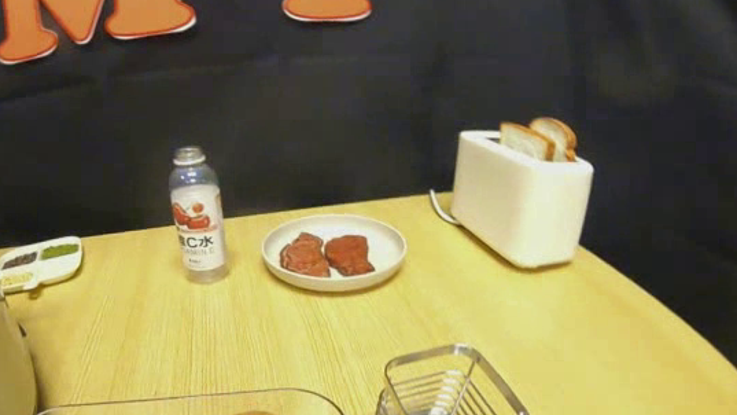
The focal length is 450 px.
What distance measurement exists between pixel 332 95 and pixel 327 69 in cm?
5.6

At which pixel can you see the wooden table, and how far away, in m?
[570, 363], 0.408 m

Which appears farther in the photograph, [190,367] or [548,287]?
[548,287]

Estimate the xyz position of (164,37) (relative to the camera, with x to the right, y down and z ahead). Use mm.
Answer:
(-322, -342, 649)

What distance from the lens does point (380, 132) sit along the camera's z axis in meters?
0.851

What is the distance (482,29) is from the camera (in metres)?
0.834

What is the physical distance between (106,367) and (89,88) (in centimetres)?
55.0

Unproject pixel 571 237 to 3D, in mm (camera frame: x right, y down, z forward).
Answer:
(298, 38, 587)

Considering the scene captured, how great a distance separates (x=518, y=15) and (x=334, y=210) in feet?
2.090

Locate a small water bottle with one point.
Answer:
(198, 216)

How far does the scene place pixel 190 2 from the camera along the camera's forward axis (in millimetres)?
643

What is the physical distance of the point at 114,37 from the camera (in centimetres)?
61.4

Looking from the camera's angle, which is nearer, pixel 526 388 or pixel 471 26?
pixel 526 388

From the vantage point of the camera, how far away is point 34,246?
2.055 ft

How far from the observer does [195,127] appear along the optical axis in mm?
729

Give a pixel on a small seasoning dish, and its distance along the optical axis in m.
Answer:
(39,261), 0.576 m

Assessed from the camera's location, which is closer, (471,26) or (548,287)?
(548,287)

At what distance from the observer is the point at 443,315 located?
19.52 inches

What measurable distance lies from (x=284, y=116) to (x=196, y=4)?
0.915 feet

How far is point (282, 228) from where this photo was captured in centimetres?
67.0
